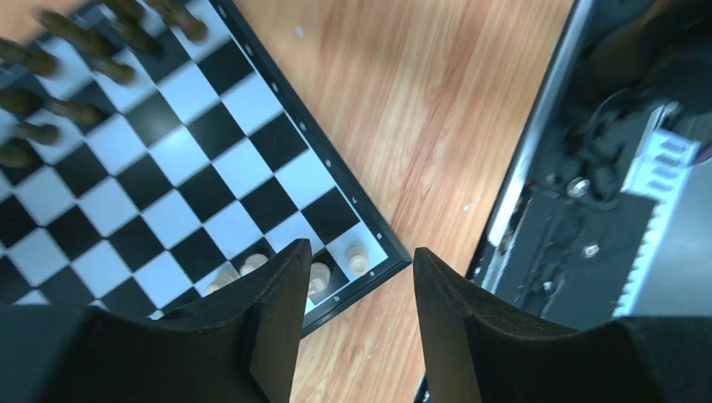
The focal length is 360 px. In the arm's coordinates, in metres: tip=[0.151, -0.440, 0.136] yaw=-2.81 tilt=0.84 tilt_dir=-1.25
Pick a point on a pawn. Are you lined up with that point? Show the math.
Pawn: pixel (43, 134)
Spot straight below the gripper: (361, 225)
Gap right in the picture ≈ -0.217 m
Gap up in the picture ≈ 0.060 m
Picture right, in the arm's axes = (cos(yaw), sin(yaw)) = (cos(-2.81), sin(-2.81)) = (-0.946, -0.326)
Picture up, in the arm's axes = (-sin(yaw), cos(yaw)) = (0.326, -0.946)
Move = gap right × picture right + gap up × picture up = -0.217 × (-0.946, -0.326) + 0.060 × (0.326, -0.946) = (0.225, 0.014) m
Goal = tip + move = (0.151, -0.440) + (0.225, 0.014) = (0.376, -0.426) m
Length of the move = √(0.225² + 0.014²) = 0.225 m
Lined up (within 0.02 m)? 0.225 ≥ 0.02, so no
